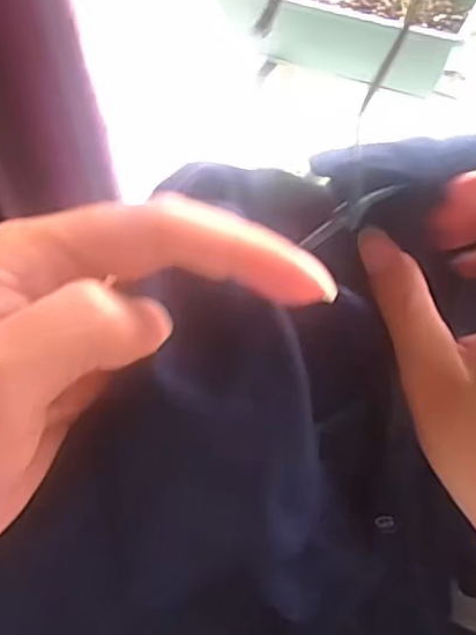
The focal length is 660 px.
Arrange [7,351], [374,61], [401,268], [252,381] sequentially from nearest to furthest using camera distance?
[7,351]
[252,381]
[401,268]
[374,61]

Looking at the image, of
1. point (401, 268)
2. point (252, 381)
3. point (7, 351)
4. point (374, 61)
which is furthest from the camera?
point (374, 61)

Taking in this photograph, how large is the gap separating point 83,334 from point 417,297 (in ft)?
0.42

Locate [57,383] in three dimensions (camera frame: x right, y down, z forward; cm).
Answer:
(-4.0, 1.4, 15.1)

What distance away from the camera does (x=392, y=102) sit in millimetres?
1055

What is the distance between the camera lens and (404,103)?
41.20 inches

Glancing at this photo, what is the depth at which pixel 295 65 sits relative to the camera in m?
1.09

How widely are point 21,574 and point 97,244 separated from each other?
10.7 cm

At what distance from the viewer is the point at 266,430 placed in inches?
7.70

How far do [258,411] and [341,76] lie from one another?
3.300ft

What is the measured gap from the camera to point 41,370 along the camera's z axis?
0.15 metres

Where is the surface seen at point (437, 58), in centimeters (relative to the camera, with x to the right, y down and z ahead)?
(31.0, -40.2, 97.2)

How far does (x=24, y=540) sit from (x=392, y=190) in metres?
0.15

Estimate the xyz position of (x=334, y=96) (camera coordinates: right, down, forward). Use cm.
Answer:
(16.5, -37.8, 108.8)

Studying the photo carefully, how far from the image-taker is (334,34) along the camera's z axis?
1.03 m

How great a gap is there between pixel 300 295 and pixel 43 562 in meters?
0.11

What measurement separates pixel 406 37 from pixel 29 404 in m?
1.00

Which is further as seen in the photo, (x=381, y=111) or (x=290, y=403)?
(x=381, y=111)

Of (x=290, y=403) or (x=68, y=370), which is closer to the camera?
(x=68, y=370)

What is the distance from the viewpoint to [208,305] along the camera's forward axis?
0.18 metres

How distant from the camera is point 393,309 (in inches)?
9.25

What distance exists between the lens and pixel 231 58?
106.2cm

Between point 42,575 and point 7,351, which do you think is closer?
point 7,351
